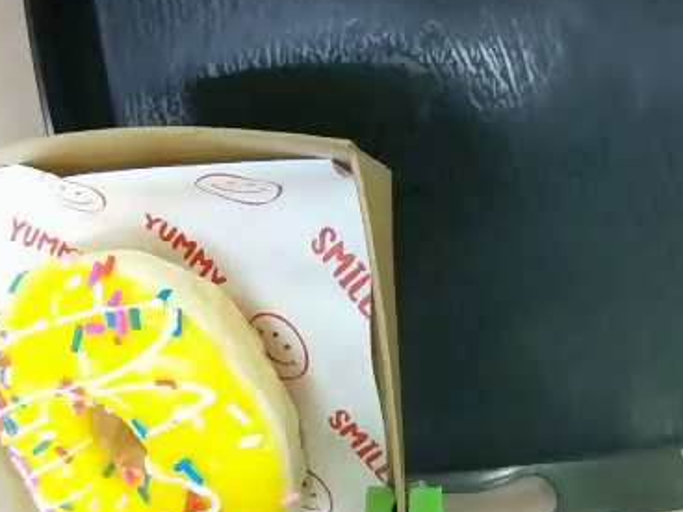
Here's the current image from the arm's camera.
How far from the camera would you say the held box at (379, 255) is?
131 mm
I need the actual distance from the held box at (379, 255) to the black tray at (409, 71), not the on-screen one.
134 mm
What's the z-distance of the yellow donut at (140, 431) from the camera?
141 mm
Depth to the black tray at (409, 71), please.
245 mm
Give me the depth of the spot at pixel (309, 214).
131 mm
